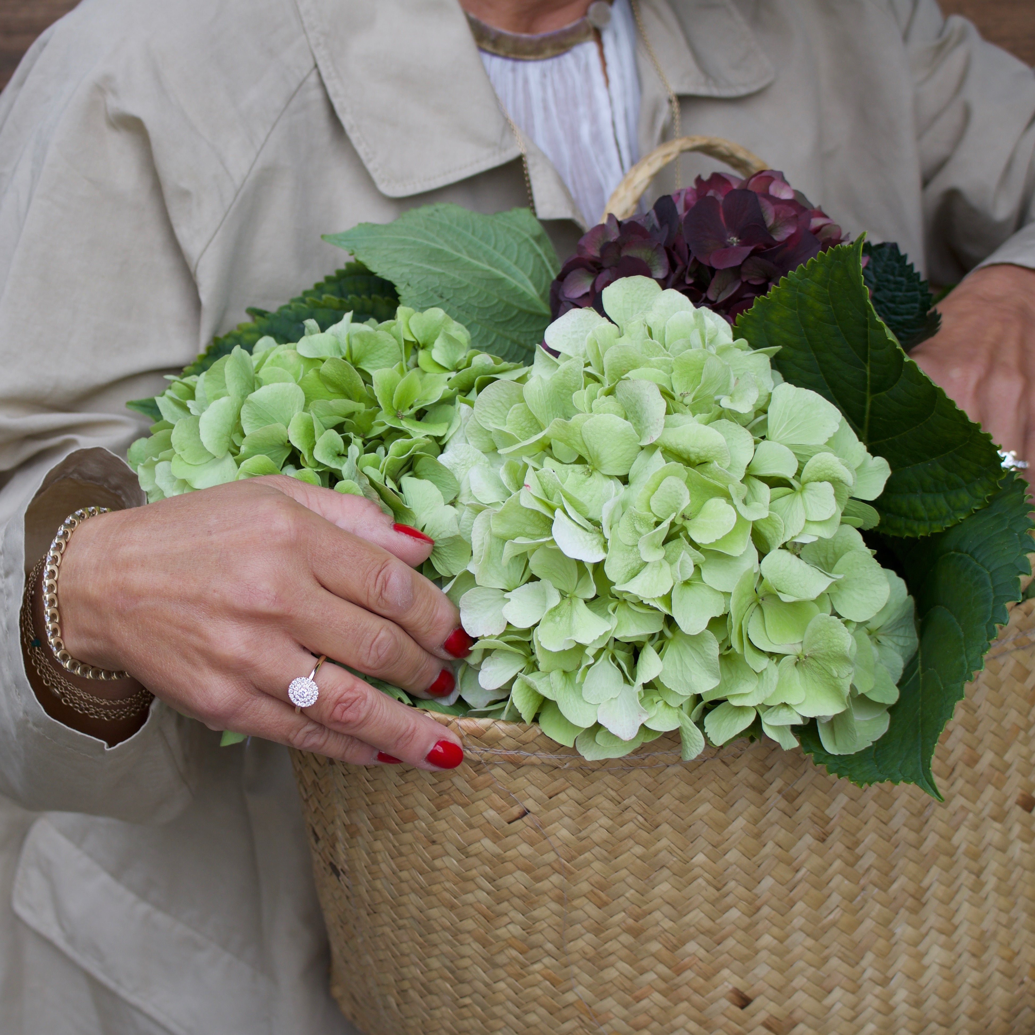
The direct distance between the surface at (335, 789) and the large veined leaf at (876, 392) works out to 27 cm.
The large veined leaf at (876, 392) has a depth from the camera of 53 cm.
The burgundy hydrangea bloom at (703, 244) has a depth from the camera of 58 cm.
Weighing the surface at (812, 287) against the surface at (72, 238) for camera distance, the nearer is the surface at (812, 287).
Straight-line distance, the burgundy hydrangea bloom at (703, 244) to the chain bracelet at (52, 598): 31 cm.
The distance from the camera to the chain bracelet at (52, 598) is 56 cm.
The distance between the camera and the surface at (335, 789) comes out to 56 cm.
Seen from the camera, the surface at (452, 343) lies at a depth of 56 cm.
